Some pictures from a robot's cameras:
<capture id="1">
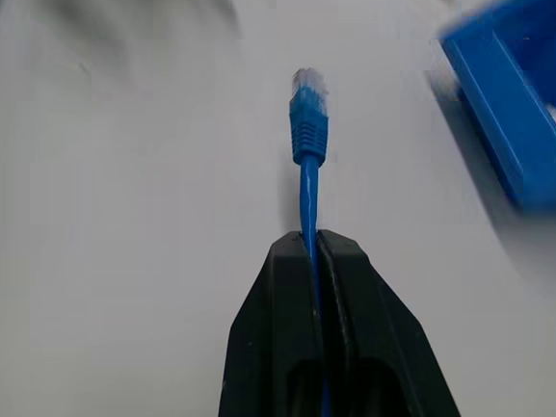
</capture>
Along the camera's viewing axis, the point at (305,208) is 4.0 inches out.
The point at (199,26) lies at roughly 9.0 inches from the camera.
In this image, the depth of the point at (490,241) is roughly 7.8 inches.
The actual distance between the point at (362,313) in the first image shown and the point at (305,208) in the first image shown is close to 1.6 inches.
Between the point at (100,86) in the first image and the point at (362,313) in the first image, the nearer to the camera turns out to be the point at (362,313) in the first image.
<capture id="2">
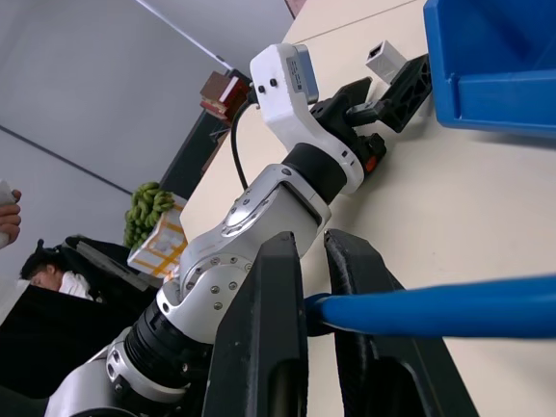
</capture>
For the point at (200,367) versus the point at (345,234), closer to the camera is the point at (345,234).
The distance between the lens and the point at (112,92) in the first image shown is 7.3 inches.
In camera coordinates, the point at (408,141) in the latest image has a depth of 11.4 inches.
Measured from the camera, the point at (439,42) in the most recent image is 8.3 inches away.
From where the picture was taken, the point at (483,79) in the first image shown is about 8.4 inches away.
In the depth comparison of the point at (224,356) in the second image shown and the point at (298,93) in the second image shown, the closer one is the point at (224,356) in the second image shown.
